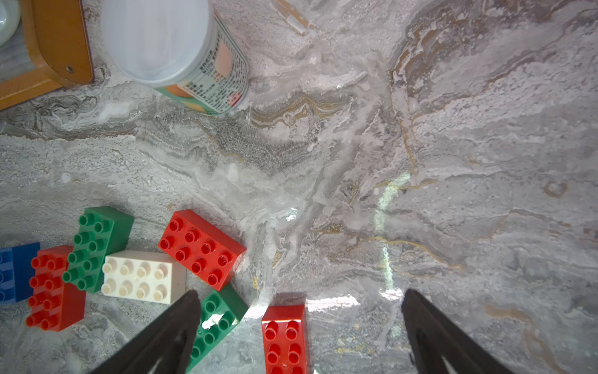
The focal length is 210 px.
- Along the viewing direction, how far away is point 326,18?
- Depth: 0.178 m.
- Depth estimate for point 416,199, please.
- Close to 0.165 m.
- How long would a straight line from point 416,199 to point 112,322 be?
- Around 0.294 m.
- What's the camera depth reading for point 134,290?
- That's 0.176 m.
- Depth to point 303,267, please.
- It's about 0.176 m away.
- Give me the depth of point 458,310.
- Close to 0.159 m.
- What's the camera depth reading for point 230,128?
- It's roughly 0.188 m from the lens.
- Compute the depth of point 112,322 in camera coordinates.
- Approximately 0.200 m.
